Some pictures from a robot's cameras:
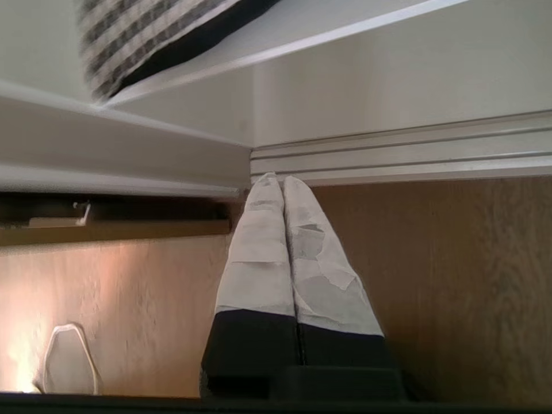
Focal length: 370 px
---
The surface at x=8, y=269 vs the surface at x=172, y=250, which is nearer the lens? the surface at x=172, y=250
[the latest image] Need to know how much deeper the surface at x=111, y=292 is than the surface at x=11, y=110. approximately 1.02 m
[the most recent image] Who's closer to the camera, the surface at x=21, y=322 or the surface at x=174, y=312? the surface at x=174, y=312
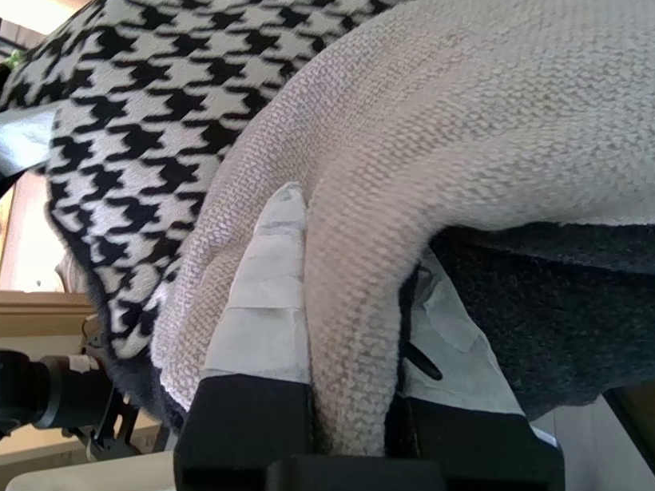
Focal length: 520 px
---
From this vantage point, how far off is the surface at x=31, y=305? approximately 1.32 m
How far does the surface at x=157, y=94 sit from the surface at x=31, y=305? approximately 1.36 m
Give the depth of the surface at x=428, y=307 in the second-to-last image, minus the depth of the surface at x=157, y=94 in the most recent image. 0.57 m
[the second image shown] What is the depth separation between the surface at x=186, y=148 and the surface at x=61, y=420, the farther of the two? approximately 0.43 m
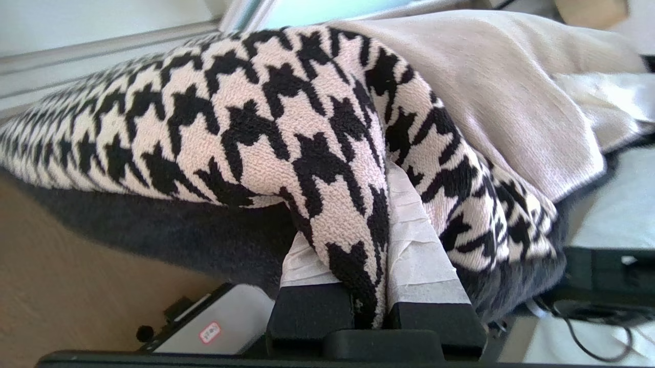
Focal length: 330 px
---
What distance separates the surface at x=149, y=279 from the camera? approximately 0.72 m
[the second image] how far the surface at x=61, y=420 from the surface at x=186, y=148 approximately 0.57 m
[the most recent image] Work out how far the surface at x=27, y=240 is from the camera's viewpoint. approximately 0.62 m
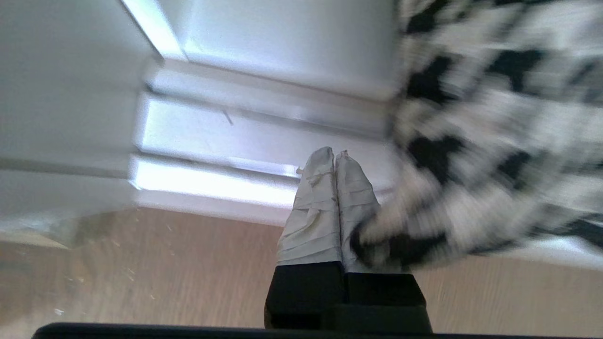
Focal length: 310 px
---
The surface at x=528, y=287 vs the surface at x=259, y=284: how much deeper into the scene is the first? approximately 0.05 m
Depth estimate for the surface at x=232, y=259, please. approximately 0.29 m
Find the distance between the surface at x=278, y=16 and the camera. approximately 0.28 m
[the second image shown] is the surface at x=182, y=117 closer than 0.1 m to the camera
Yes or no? no
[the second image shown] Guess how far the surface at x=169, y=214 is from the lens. approximately 0.18 m
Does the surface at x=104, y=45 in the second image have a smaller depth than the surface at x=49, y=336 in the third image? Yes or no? yes
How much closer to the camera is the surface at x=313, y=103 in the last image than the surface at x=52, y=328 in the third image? 0.32 m
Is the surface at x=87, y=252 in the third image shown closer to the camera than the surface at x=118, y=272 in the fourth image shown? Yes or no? no
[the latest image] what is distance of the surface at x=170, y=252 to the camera approximately 0.28 m
